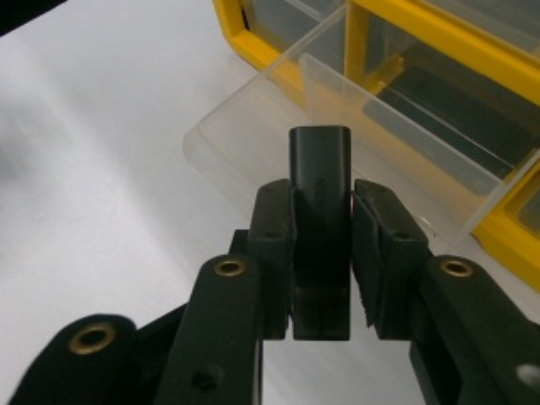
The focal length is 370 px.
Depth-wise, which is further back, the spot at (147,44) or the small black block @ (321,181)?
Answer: The spot at (147,44) is the farther one.
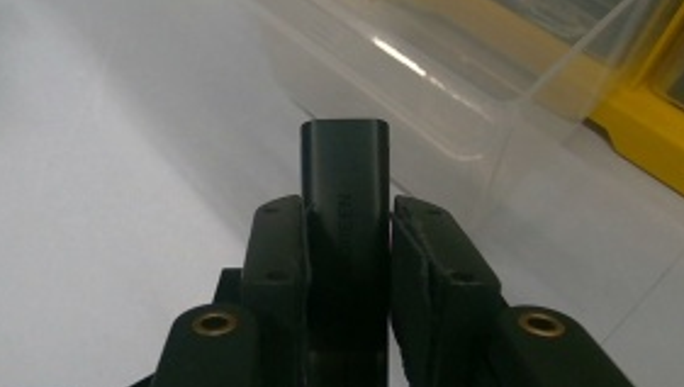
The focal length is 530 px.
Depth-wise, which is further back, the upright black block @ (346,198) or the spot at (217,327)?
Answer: The upright black block @ (346,198) is the farther one.
